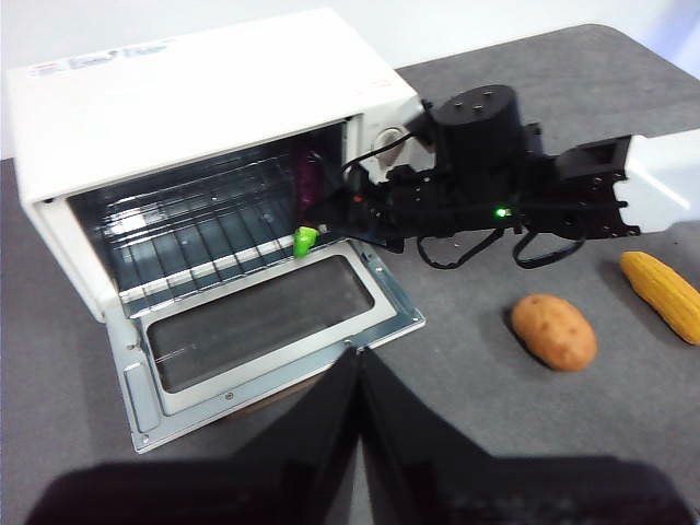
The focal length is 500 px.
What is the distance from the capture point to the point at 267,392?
459mm

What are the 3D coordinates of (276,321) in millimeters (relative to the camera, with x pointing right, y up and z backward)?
(-93, -65, -559)

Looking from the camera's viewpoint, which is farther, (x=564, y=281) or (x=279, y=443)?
(x=564, y=281)

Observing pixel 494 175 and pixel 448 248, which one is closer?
pixel 494 175

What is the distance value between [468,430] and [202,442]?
256 mm

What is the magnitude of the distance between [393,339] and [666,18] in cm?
115.5

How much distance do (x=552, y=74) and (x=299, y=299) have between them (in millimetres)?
666

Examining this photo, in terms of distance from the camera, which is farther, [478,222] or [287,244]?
[287,244]

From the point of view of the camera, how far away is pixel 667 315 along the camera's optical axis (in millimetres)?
562

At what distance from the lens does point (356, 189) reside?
1.597ft

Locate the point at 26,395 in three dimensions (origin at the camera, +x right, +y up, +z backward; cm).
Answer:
(-33.0, -13.2, -49.6)

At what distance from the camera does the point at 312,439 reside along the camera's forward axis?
0.084 m

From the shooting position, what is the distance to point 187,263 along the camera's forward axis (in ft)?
1.821

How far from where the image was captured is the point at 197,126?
0.444m

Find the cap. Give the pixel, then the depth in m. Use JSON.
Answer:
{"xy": [305, 238], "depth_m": 0.536}

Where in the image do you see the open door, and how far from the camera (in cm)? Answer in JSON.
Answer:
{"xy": [273, 328], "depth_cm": 55.3}

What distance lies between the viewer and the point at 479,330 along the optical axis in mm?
561

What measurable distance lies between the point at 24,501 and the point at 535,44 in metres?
1.064

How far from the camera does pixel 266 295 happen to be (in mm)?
580
